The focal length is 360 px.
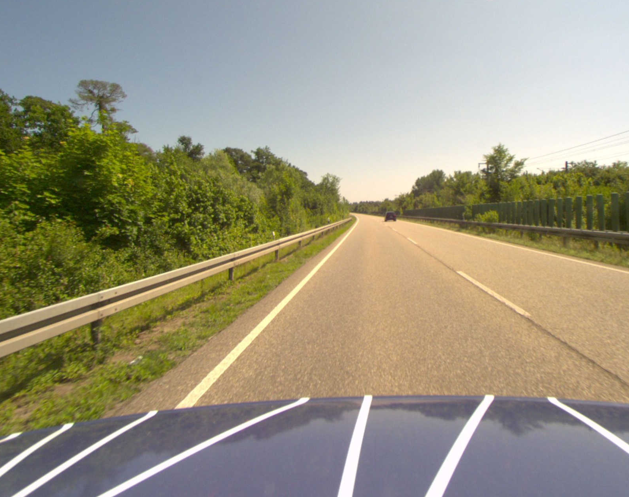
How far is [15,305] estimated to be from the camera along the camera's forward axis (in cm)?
638

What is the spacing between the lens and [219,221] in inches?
593

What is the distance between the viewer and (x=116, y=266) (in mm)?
8138

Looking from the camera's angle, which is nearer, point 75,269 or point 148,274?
point 75,269

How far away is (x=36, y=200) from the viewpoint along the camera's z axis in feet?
31.0

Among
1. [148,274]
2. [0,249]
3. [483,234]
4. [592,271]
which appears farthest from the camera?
[483,234]

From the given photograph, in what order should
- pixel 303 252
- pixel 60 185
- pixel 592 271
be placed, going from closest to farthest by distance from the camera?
pixel 592 271 → pixel 60 185 → pixel 303 252

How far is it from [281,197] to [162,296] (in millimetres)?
23066

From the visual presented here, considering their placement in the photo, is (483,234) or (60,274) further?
(483,234)

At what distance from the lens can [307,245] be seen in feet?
63.4

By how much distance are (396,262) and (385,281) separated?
3.09m

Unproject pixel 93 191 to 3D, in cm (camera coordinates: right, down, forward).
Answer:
(-498, -135, 908)

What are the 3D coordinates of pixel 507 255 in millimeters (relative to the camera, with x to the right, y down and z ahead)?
(6959, 284, 11995)

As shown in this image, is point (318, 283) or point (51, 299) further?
point (318, 283)

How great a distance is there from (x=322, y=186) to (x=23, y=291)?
173 ft

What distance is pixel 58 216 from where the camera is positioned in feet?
29.9

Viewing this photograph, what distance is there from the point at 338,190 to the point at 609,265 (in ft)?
162

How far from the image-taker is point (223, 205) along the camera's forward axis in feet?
51.9

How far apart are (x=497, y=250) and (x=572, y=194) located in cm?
978

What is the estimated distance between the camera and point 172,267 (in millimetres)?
11985

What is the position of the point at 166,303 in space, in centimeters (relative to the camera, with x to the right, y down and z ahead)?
(-212, 78, 579)

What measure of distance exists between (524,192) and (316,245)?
17388 mm

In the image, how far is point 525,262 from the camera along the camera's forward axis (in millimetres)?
10432
